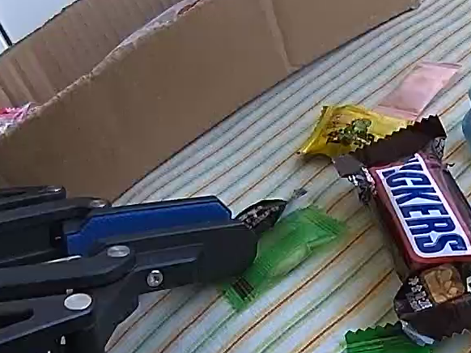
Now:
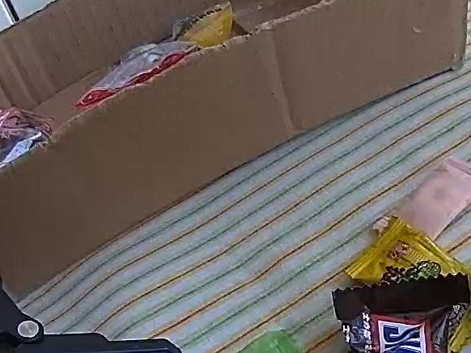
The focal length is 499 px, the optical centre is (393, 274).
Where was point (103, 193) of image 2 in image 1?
[134, 126]
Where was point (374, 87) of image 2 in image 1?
[349, 26]
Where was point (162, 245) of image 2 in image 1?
[189, 169]
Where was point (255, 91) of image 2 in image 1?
[254, 30]
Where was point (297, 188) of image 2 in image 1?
[300, 105]
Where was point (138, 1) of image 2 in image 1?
[128, 10]
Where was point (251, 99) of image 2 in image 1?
[251, 38]
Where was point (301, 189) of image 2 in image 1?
[303, 105]
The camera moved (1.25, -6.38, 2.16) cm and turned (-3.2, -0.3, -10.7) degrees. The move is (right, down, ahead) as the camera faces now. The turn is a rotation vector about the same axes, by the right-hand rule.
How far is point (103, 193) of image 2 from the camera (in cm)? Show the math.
Match in image 1: (134, 126)
Lens distortion: too large to triangulate
Depth by eye ~ 16.3 cm
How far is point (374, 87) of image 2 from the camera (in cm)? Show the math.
Match in image 1: (349, 26)
Lens distortion: too large to triangulate
Depth by eye ~ 21.2 cm
